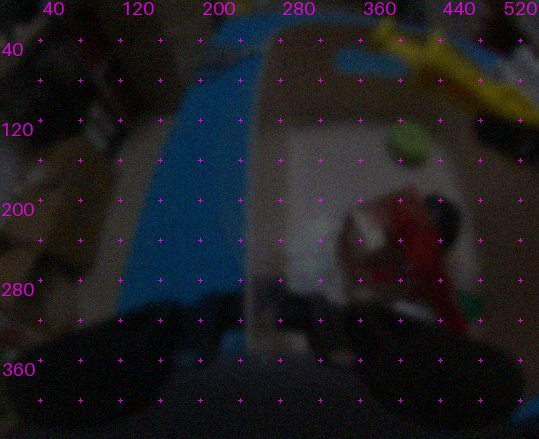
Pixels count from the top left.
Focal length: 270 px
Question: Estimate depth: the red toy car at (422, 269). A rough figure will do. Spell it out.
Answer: One hundred forty-three millimetres.

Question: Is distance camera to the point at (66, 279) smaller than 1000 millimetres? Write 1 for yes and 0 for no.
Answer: 1

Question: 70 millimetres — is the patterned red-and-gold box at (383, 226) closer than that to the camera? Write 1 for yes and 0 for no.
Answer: 0

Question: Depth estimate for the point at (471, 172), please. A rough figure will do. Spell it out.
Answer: Two hundred five millimetres.

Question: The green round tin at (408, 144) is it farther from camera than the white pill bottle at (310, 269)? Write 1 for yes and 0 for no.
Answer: 1

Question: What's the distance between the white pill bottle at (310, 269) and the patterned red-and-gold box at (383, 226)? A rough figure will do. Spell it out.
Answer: Fifty-nine millimetres.

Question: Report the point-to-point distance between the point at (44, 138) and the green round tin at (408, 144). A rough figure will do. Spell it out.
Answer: One thousand one hundred twenty-one millimetres.

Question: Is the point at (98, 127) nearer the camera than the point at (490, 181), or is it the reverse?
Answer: The point at (490, 181).

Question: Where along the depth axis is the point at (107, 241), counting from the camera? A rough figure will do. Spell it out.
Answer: Seven hundred sixty-five millimetres.

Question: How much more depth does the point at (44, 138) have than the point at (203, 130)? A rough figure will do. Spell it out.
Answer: Four hundred two millimetres.

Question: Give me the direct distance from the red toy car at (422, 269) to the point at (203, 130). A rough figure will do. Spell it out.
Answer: Two hundred seventy-four millimetres.

